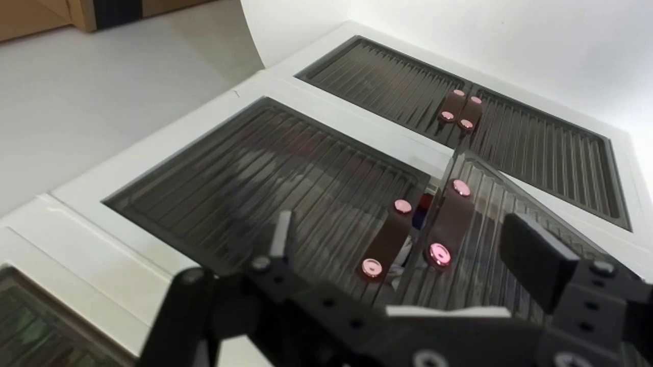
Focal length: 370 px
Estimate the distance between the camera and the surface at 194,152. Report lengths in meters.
0.321 m
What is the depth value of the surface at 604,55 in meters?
0.511 m
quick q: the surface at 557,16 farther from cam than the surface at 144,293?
yes
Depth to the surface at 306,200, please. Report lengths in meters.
0.308 m
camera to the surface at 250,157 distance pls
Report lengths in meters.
0.335 m
